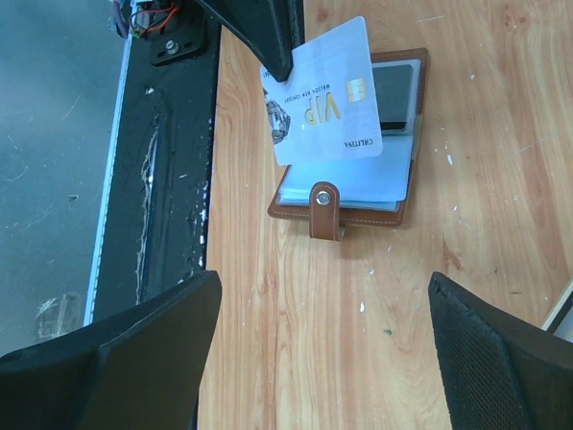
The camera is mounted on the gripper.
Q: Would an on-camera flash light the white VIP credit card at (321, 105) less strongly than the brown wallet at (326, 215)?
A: no
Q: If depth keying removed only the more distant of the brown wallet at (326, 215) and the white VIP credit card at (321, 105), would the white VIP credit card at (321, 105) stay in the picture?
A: yes
